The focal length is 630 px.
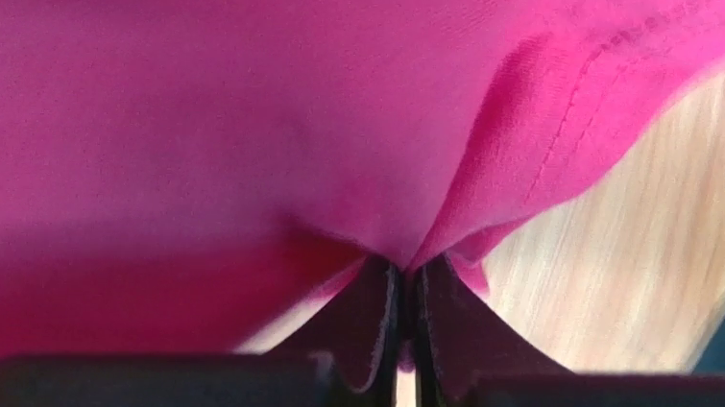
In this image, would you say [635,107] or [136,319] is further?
[136,319]

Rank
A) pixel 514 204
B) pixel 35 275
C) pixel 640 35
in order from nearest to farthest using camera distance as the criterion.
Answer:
pixel 640 35, pixel 514 204, pixel 35 275

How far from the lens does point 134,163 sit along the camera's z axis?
146 millimetres

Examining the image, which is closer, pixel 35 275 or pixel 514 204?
pixel 514 204

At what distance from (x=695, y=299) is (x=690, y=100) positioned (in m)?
0.068

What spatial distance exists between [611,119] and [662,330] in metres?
0.080

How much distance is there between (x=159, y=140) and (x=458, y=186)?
0.067 metres

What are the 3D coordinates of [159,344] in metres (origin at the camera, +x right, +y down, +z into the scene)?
(-0.053, 0.037, 0.173)

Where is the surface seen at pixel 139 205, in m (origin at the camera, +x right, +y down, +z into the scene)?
(-0.052, 0.000, 0.152)

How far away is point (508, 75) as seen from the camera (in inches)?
4.99

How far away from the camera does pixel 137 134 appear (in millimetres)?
142

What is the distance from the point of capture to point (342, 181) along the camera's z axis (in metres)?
0.143

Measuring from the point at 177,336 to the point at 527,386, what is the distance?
0.152m

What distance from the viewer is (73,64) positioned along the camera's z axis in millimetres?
132

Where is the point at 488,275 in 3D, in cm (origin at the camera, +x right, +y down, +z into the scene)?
(3.4, 1.9, 16.7)

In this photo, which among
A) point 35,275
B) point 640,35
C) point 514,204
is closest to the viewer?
point 640,35

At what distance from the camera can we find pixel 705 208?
14.6 cm

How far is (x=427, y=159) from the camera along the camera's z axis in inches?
5.32

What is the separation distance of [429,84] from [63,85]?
0.254 feet

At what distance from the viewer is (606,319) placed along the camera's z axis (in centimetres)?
17.5

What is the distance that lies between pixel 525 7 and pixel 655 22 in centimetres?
2.6

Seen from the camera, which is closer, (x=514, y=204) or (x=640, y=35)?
(x=640, y=35)

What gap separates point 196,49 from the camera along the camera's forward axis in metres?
0.128
